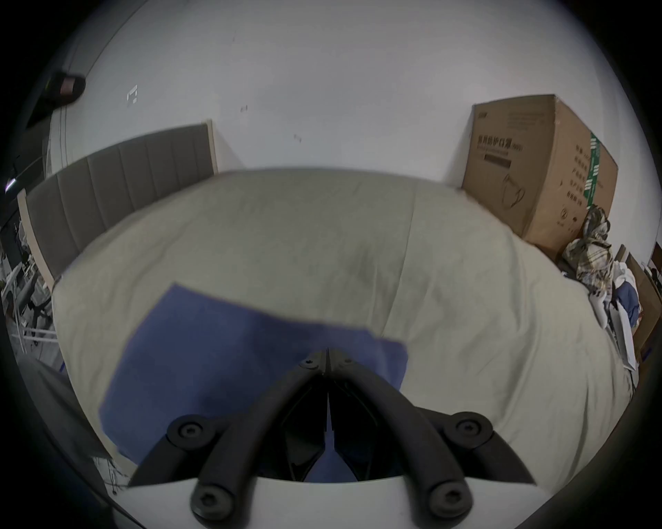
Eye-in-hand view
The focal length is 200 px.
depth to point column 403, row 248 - 320 mm
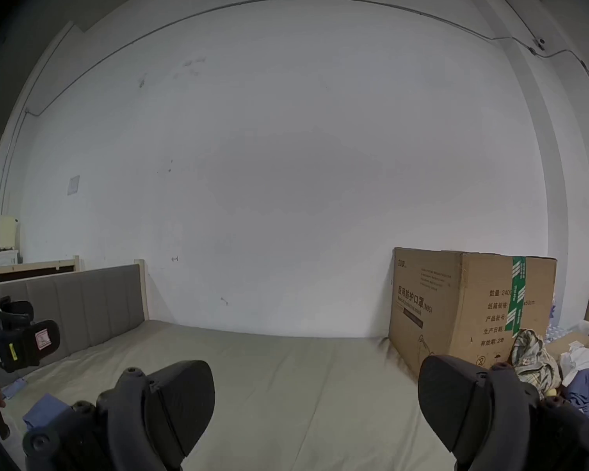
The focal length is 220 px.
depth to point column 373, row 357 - 834 mm
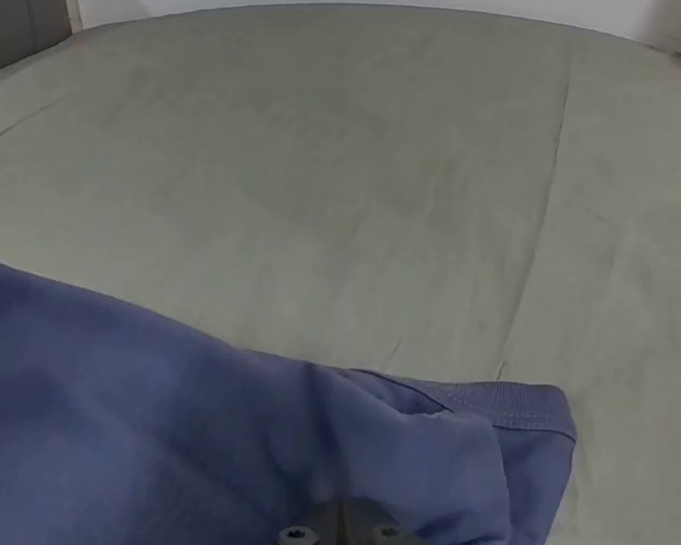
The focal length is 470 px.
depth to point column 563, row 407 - 131 mm
